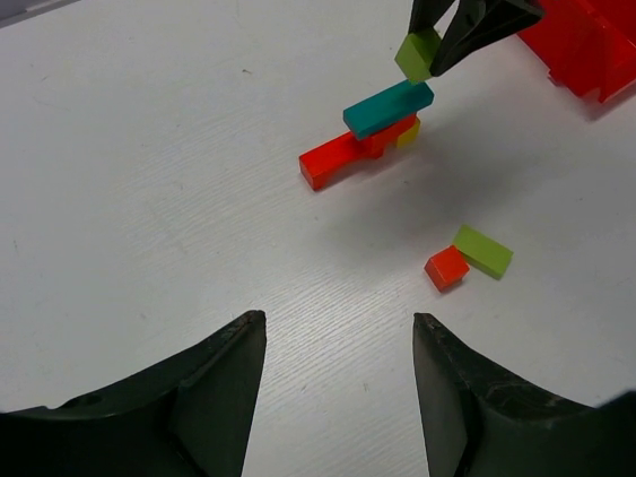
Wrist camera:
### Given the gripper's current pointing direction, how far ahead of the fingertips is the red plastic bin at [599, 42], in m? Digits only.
0.325

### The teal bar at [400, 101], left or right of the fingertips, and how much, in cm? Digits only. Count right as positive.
4.3

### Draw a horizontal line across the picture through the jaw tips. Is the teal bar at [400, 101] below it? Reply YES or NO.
NO.

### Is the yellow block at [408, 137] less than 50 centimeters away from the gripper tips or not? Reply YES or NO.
YES.

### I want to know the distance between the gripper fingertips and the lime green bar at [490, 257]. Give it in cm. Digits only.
26.1

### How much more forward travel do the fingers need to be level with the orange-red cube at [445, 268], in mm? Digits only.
150

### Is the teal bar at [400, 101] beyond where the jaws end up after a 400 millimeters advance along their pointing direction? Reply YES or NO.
NO.

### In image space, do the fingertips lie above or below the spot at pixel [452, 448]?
Above.

